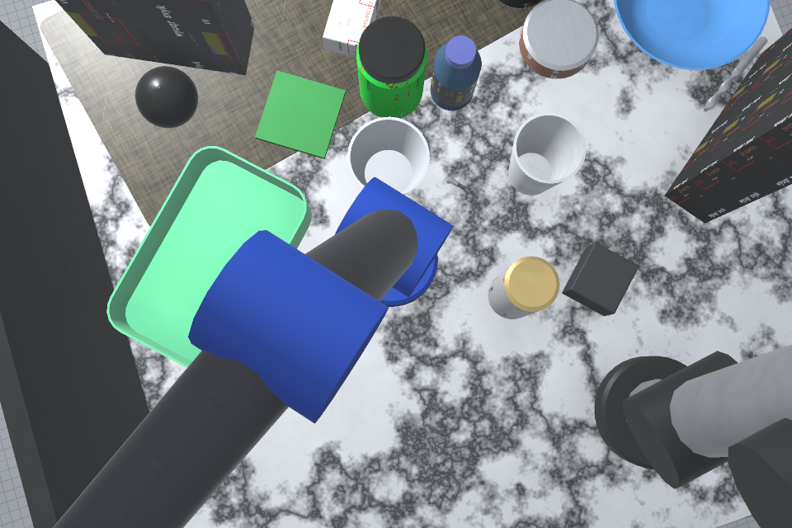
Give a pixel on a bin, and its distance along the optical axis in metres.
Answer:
(200,246), 0.898 metres

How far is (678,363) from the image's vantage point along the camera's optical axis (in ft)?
2.818

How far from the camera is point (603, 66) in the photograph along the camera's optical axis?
93.4cm

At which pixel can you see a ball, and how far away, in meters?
(167, 96), 0.856 meters

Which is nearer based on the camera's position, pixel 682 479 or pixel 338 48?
pixel 682 479

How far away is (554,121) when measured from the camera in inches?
32.59

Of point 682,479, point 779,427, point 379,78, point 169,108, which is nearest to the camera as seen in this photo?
point 779,427

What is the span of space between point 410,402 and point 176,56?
0.460 meters

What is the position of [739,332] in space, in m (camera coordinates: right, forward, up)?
(0.381, 0.897, -0.075)

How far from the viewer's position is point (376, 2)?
90.4 cm

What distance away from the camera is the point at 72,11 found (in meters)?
0.813

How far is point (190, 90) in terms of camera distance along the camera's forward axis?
0.872 meters

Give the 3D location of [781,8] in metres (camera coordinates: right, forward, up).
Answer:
(0.862, 1.810, 0.570)

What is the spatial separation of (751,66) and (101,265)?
2.722ft

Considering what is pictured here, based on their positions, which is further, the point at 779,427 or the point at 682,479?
the point at 682,479

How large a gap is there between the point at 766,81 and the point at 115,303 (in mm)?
702

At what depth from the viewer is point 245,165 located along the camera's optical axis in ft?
2.879

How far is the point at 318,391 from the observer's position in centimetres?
42.0

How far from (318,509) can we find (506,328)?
11.11 inches
